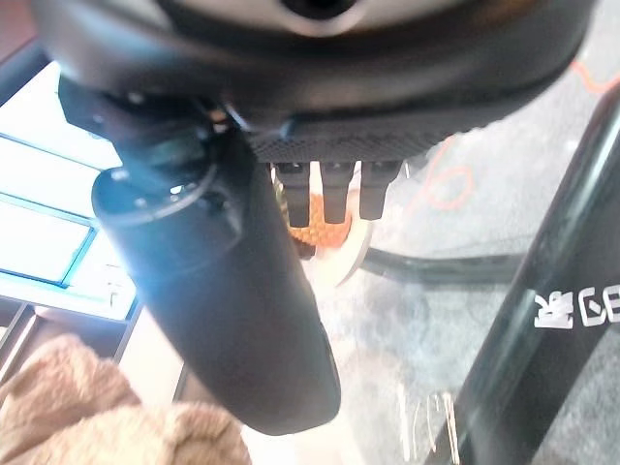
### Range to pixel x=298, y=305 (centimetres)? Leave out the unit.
8.5

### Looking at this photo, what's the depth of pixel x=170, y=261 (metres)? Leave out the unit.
0.060

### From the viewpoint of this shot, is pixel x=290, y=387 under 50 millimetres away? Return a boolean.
False

